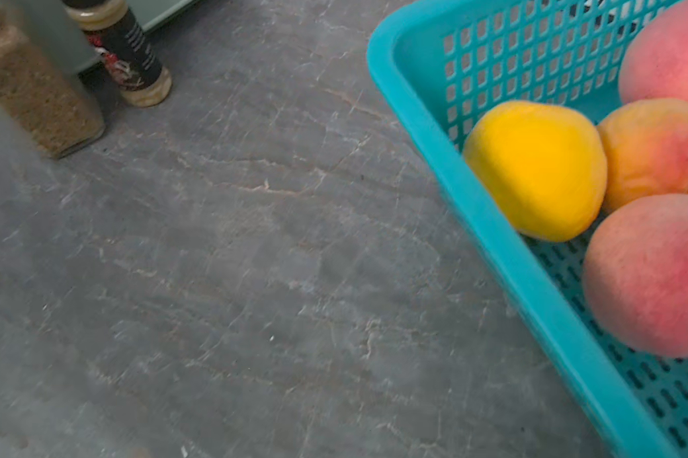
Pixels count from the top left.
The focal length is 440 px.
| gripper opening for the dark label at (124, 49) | 3.5 cm |
